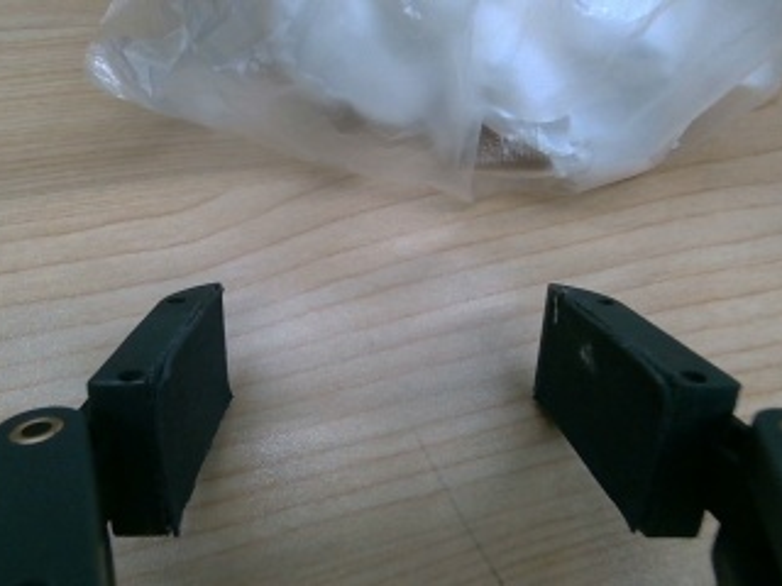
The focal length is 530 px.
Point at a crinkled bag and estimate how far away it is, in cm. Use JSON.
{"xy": [472, 96], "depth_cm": 11.0}
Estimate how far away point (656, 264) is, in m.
0.123
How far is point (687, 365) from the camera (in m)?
0.068
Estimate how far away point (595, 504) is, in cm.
9.7
